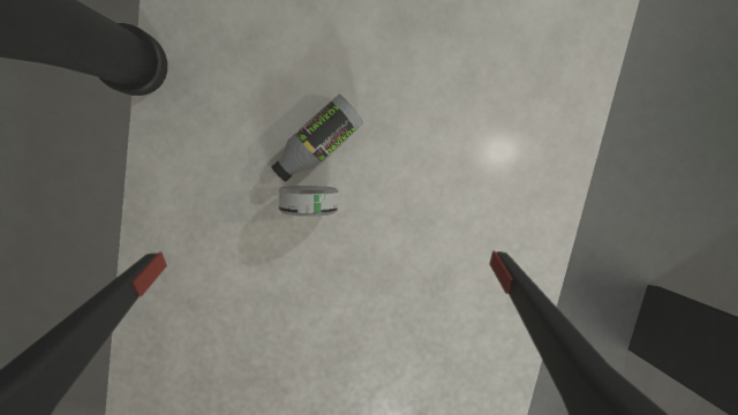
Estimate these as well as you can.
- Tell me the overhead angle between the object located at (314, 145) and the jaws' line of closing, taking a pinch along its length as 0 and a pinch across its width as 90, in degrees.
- 42°
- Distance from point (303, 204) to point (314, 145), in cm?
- 8.4 cm
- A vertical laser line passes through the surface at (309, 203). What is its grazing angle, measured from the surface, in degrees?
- 84°
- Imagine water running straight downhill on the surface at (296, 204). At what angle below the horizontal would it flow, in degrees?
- 18°
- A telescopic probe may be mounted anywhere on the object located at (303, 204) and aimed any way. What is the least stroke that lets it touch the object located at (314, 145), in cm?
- 0.6 cm
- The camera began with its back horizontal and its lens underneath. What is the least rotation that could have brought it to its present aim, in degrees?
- 10°
